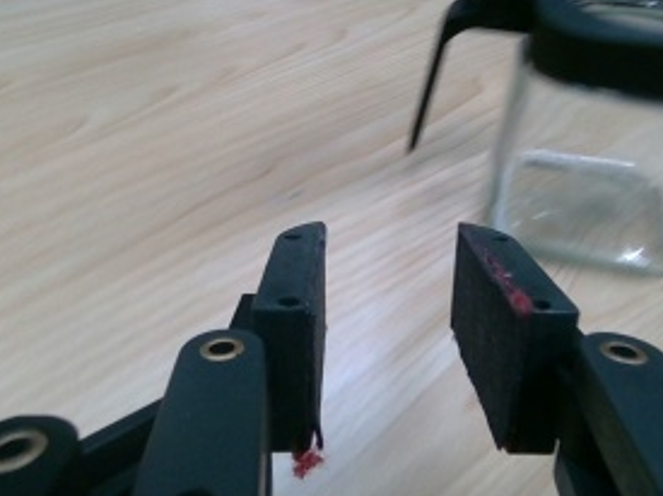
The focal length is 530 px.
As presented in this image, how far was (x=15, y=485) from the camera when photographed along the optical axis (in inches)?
2.06

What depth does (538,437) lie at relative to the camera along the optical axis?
3.15 inches

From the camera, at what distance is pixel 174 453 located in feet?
0.18

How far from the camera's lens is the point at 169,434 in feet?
0.19

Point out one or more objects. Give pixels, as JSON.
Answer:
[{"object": "jar", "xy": [611, 152]}]

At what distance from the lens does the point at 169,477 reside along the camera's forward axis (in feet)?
0.17
